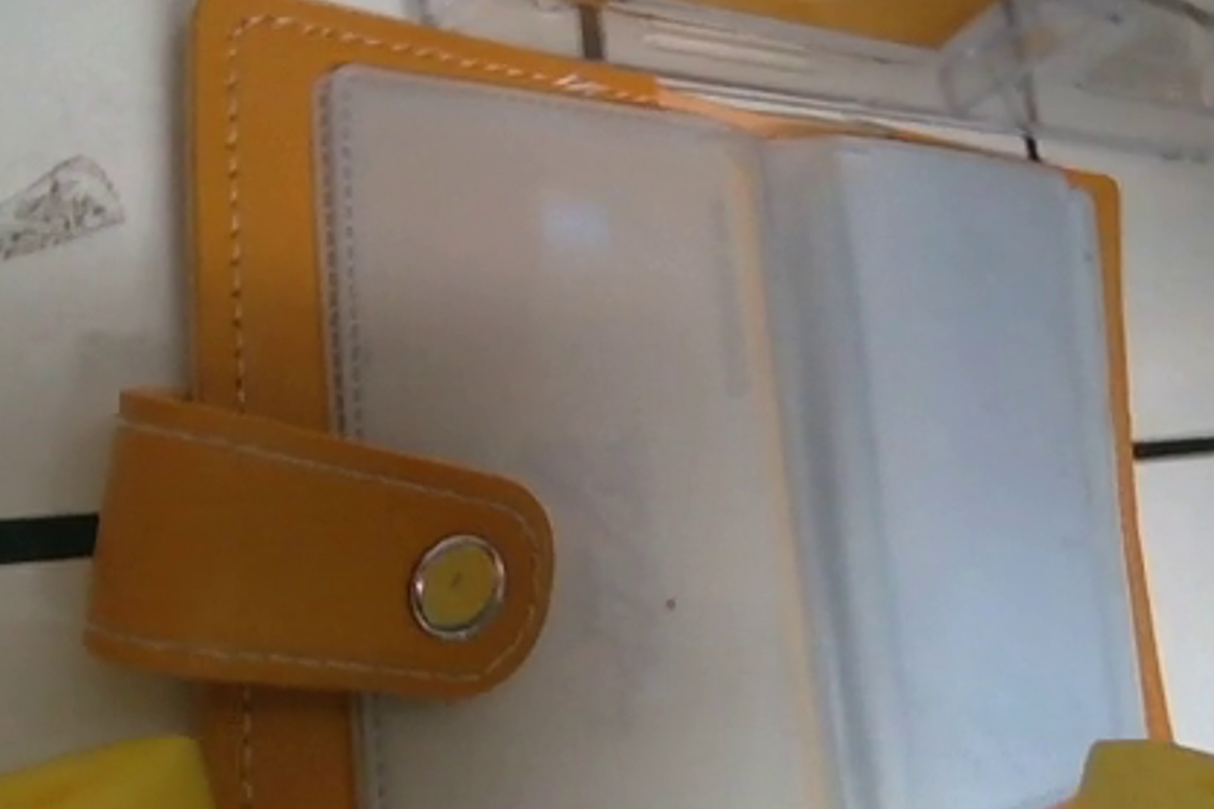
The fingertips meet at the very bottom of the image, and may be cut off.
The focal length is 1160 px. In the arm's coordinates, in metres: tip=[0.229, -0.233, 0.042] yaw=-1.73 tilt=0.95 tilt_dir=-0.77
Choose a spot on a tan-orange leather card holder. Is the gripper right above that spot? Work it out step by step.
Tan-orange leather card holder: pixel (574, 542)
Going straight down, the gripper lands at: (488, 775)
Error right in the picture: about 0.008 m
Error up in the picture: about 0.024 m
Picture right, in the arm's axes = (cos(yaw), sin(yaw)) = (cos(-1.73), sin(-1.73)) = (-0.159, -0.987)
Picture up, in the arm's axes = (-sin(yaw), cos(yaw)) = (0.987, -0.159)
Move = error right * picture right + error up * picture up = 0.008 * (-0.159, -0.987) + 0.024 * (0.987, -0.159) = (0.022, -0.012) m
Goal = tip + move = (0.229, -0.233) + (0.022, -0.012) = (0.251, -0.245) m
Length of the move = sqrt(0.022^2 + (-0.012)^2) = 0.025 m
Lined up (within 0.02 m)? 0.025 >= 0.02, so no
